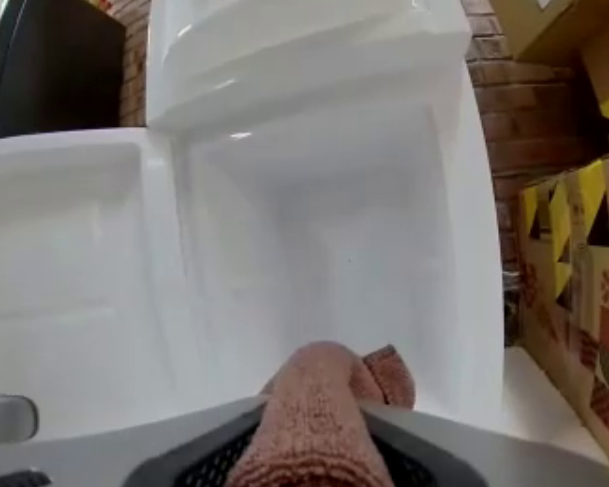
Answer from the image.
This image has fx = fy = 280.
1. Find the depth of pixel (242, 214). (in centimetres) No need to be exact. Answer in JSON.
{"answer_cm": 34}
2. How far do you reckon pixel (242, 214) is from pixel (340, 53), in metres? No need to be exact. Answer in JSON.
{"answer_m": 0.21}
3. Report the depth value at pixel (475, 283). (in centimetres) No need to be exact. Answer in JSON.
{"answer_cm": 20}
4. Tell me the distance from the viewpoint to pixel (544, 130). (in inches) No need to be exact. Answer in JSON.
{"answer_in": 18}
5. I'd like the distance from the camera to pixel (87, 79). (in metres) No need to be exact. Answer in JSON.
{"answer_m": 0.60}
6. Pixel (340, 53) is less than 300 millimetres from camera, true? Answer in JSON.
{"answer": true}
